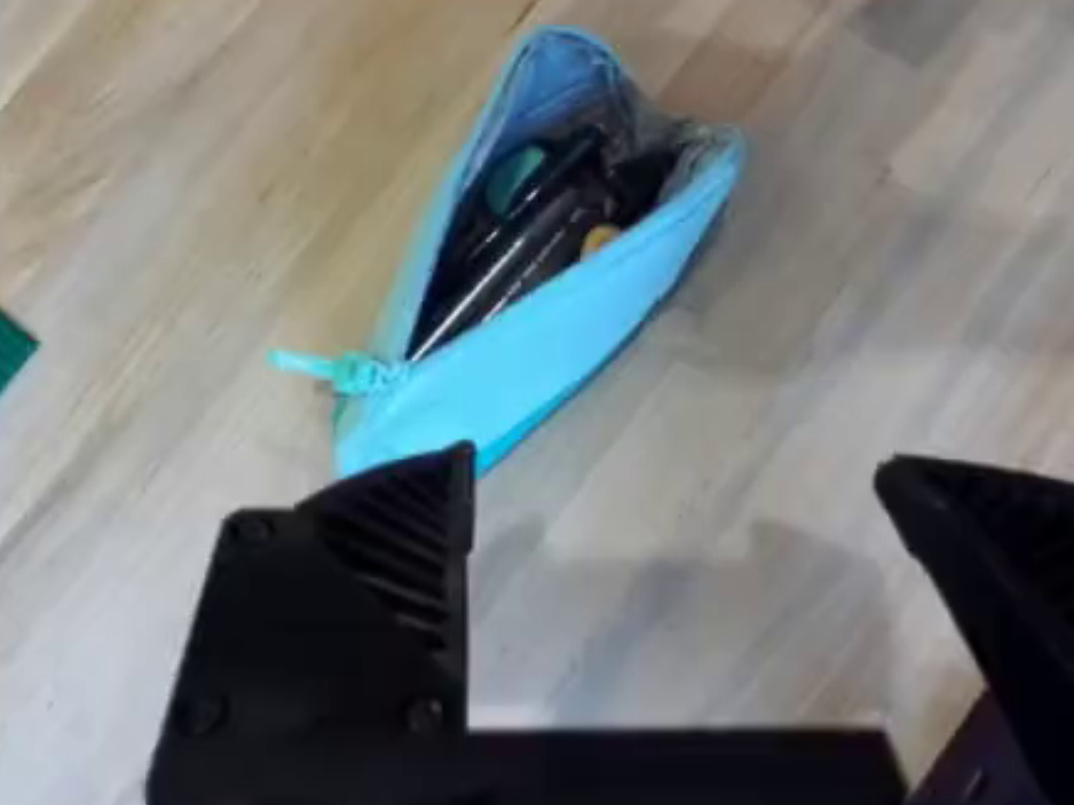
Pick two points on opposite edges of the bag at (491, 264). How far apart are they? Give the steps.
Real size: about 10.8 cm
Edge pixels: (428, 214), (608, 356)
Apparent size = sqrt((608 - 428)^2 + (356 - 214)^2) = 229 px
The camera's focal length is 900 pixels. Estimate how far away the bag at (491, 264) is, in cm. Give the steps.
Distance from the camera = focal length * real size / apparent size = 900 * 10.8 / 229 = 42.4 cm
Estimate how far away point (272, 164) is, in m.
0.506
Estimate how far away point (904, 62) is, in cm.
46.9
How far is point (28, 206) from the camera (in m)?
0.522
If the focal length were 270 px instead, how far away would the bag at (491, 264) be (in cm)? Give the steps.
Distance from the camera = focal length * real size / apparent size = 270 * 10.8 / 229 = 12.7 cm
